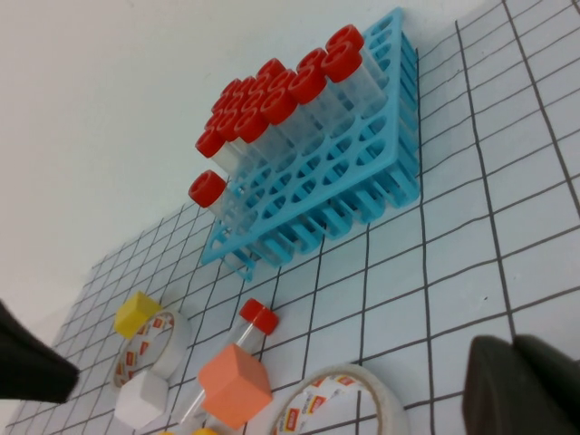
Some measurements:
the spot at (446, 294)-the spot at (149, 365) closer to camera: The spot at (446, 294).
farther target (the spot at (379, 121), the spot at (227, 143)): The spot at (227, 143).
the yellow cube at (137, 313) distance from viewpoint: 55.5 cm.
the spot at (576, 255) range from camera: 29.9 cm.
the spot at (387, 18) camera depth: 57.6 cm.
